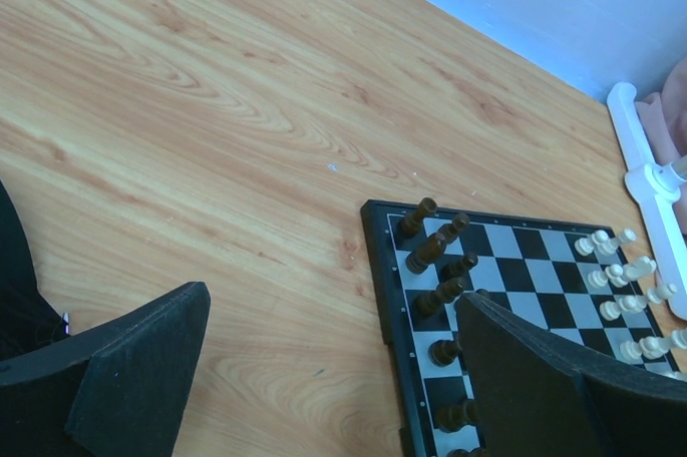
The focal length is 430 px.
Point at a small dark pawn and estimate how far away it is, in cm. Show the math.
Position in the image: (412, 220)
Edge pixels: (401, 234), (435, 200)
Size in the image = √((435 - 401)² + (234 - 200)²) = 48 px
Physical size ≈ 3.6 cm
Depth = focal length · physical size / size in the image = 430 · 3.6 / 48 = 32.2 cm
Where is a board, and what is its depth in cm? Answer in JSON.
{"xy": [531, 271], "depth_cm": 36.9}
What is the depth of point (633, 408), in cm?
6.0
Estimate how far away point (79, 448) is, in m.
0.08
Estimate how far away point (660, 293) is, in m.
0.37
